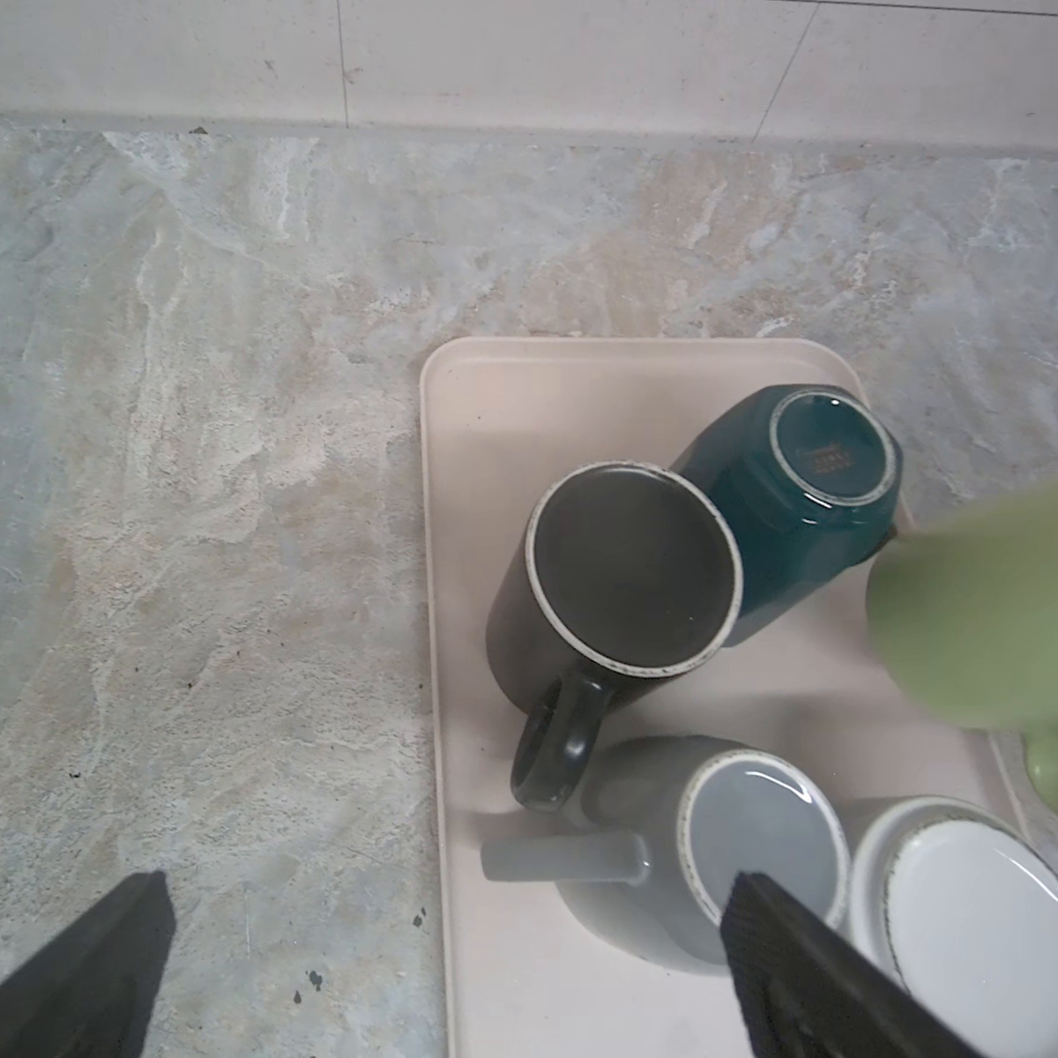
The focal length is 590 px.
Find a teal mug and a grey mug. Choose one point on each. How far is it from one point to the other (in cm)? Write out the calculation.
Teal mug: at (794, 495), depth ≈ 20.5 cm
Grey mug: at (729, 853), depth ≈ 17.1 cm
Difference across the image ≈ 10.8 cm
Depth difference = 20.5 − 17.1 = 3.4 cm
Distance = √(difference across the image² + depth difference²) = √(10.8² + 3.4²) = 11.3 cm
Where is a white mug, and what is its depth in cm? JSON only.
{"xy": [977, 905], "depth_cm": 18.8}
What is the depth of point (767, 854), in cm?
17.1
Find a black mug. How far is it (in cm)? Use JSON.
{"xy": [618, 576], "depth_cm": 20.6}
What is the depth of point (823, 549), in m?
0.214
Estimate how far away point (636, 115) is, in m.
0.462
